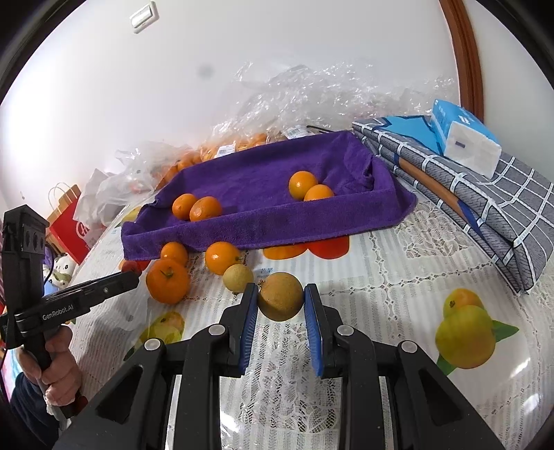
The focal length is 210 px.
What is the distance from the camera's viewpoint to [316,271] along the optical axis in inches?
6.81

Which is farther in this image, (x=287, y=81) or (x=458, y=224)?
(x=287, y=81)

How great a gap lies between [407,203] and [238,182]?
0.823ft

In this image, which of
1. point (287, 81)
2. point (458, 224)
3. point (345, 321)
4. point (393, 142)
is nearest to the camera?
point (345, 321)

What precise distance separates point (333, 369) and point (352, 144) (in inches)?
11.32

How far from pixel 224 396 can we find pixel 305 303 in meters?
0.086

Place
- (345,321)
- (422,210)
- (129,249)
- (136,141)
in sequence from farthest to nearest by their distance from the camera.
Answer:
(136,141) > (129,249) > (422,210) > (345,321)

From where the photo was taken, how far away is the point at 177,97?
1.415 feet

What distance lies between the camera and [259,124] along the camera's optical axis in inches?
16.72

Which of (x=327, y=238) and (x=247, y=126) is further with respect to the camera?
(x=247, y=126)

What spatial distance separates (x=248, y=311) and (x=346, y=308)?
7.8cm

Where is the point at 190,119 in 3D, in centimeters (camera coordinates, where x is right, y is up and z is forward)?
(-24.5, 31.3, 47.4)

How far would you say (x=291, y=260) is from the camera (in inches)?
7.47

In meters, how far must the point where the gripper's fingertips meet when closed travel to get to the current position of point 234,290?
0.055

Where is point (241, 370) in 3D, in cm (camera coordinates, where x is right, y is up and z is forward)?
(-1.5, -4.9, 6.6)

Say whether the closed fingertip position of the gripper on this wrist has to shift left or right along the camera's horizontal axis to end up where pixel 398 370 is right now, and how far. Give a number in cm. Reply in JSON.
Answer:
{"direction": "right", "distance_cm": 4.1}

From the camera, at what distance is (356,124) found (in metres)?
0.286

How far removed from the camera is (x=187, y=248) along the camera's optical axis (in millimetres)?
223

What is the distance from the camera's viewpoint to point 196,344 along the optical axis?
2.67 inches

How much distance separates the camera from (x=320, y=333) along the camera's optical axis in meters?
0.077

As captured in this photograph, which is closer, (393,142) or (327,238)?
(327,238)

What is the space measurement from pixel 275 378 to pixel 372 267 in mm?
111

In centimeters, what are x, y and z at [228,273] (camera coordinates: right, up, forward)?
(-4.3, -3.1, 16.8)

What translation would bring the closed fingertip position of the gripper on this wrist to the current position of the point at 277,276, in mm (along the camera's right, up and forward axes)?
(-3, 14, -13)

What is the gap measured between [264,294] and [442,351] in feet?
0.396

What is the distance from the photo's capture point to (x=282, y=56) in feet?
1.187

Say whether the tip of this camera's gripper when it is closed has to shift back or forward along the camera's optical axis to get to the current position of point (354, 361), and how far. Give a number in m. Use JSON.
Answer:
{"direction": "back", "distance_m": 0.069}
